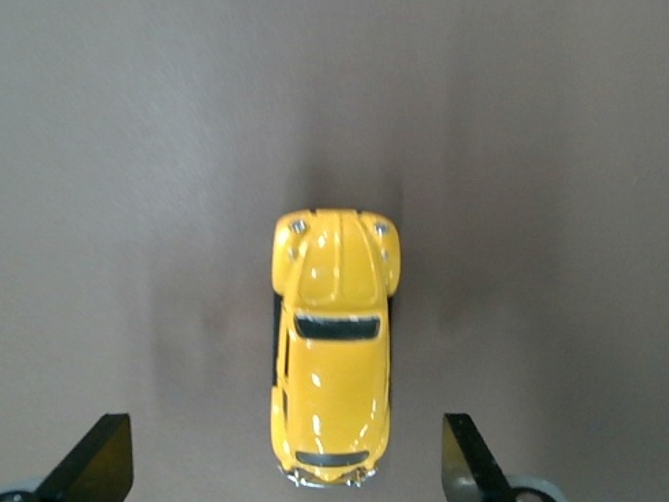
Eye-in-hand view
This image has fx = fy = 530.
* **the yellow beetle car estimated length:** 0.097 meters.
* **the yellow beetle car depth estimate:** 0.173 meters.
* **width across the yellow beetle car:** 0.039 meters.
